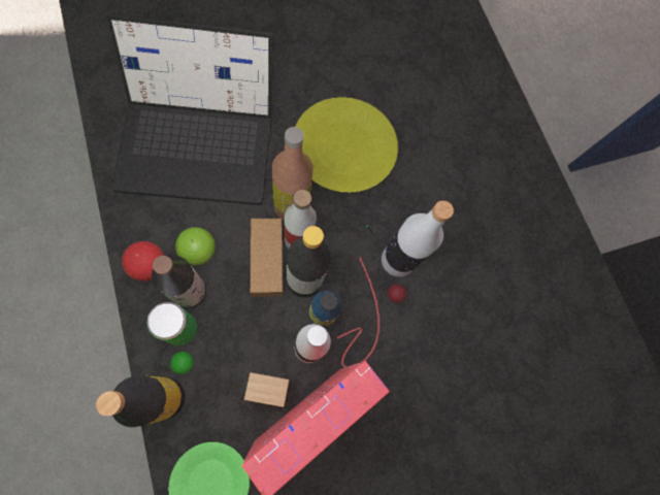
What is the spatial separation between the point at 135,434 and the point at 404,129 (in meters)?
1.25

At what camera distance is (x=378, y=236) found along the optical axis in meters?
1.02

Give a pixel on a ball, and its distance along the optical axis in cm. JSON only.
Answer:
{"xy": [397, 293], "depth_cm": 95.0}

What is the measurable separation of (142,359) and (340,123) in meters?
0.68

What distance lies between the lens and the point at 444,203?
72.9 cm

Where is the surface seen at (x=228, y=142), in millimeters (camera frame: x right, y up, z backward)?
(-230, 237, -1040)

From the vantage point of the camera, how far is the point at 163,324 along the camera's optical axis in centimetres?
80.6

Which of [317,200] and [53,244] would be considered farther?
[53,244]

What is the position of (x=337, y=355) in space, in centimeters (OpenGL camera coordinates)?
(1.6, -22.0, -94.0)

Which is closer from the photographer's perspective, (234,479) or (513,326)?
(234,479)

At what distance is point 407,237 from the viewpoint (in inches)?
32.27

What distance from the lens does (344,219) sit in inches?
40.48

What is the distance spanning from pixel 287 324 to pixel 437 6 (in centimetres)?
93.2

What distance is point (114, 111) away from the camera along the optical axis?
104.9 centimetres

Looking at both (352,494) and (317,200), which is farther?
(317,200)

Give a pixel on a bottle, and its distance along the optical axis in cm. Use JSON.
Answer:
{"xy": [307, 263], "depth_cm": 76.1}

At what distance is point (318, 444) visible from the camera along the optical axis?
2.000 ft

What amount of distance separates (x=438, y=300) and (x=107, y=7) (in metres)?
1.06

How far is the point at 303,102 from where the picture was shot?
43.51 inches
